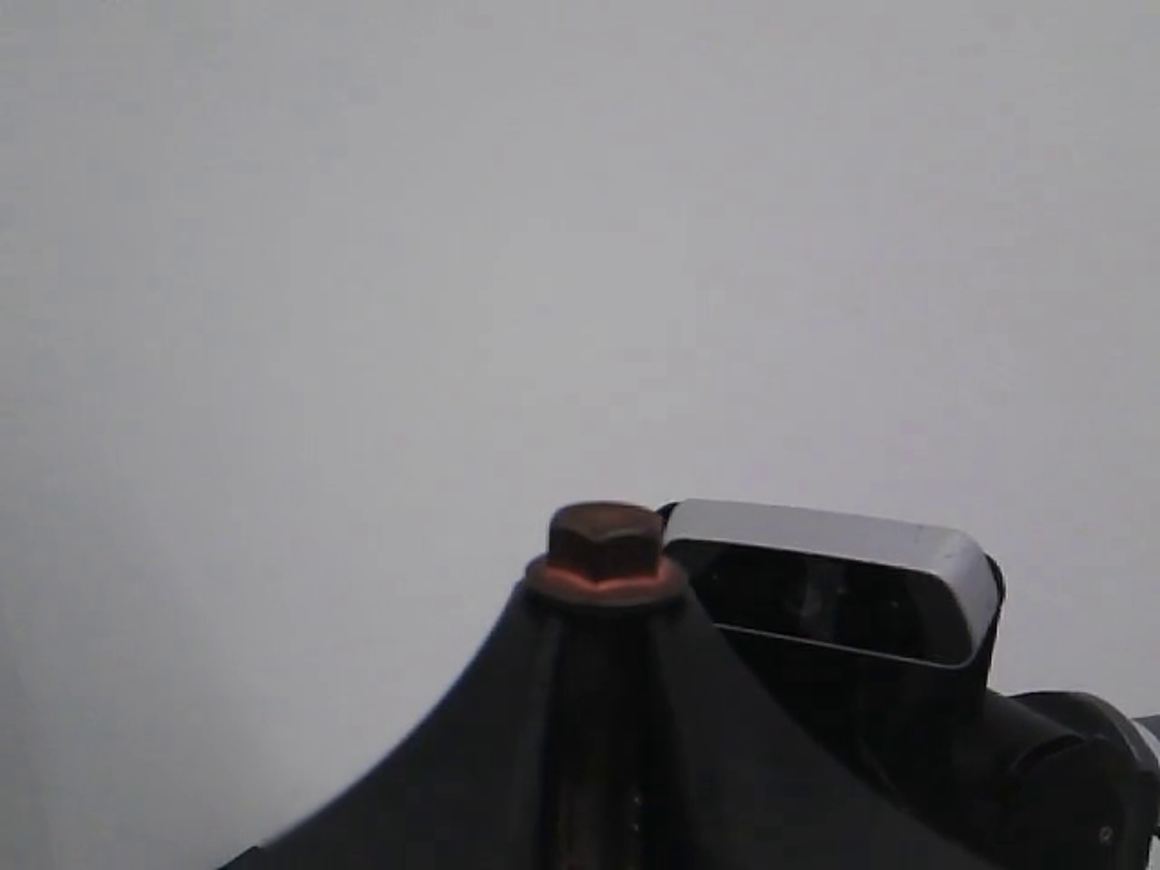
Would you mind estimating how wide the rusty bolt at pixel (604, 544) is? 14 mm
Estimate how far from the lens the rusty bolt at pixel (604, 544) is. 106 mm
